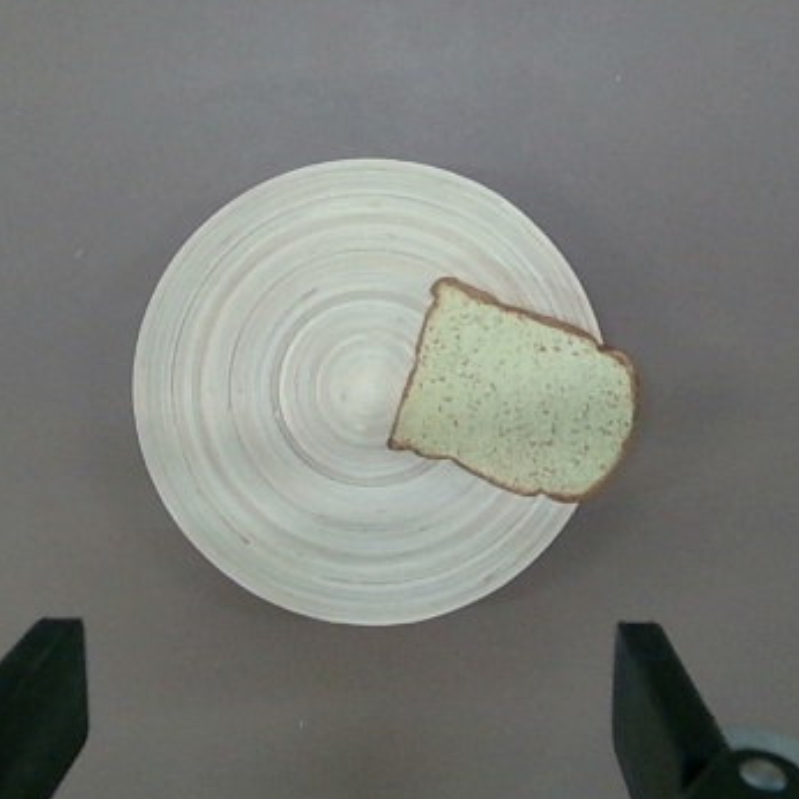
The plate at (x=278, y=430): nearer than 10 inches to the end effector's fingertips?
nope
